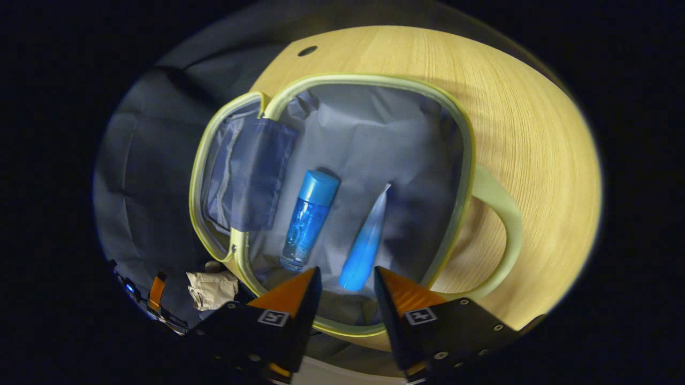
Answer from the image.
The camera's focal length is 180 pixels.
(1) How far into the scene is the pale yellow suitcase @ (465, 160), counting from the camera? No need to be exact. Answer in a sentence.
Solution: I'd estimate 4 in.
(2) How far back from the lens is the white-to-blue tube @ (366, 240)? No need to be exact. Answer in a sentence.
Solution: I'd estimate 6 in.
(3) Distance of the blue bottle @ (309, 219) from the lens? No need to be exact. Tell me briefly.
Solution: 7 in from the camera.
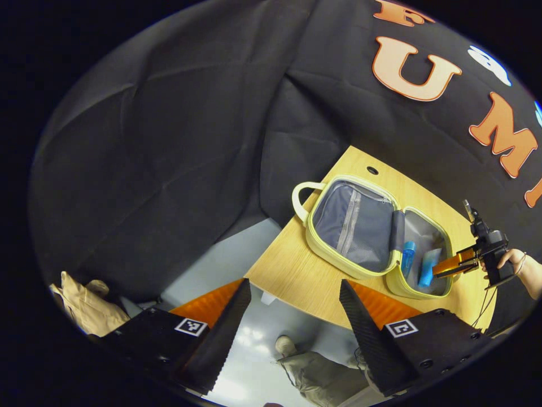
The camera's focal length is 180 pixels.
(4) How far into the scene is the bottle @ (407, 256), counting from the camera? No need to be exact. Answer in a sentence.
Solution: I'd estimate 12 in.
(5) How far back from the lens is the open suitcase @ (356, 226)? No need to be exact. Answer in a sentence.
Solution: I'd estimate 16 in.
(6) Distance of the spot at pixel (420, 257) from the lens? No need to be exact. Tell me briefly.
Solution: 13 in from the camera.
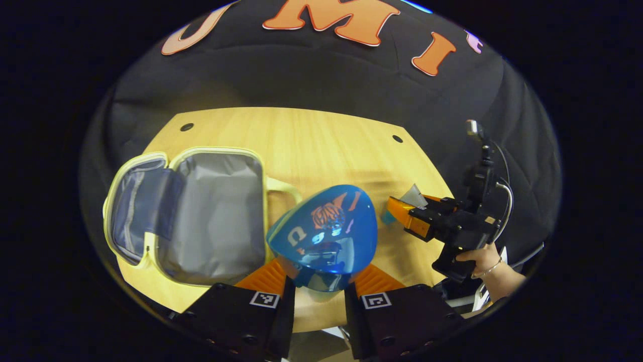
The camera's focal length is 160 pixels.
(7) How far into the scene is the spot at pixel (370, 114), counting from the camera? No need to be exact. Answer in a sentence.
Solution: I'd estimate 25 in.
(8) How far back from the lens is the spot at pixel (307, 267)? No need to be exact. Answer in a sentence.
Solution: I'd estimate 3 in.
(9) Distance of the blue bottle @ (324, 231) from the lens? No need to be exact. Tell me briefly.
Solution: 3 in from the camera.
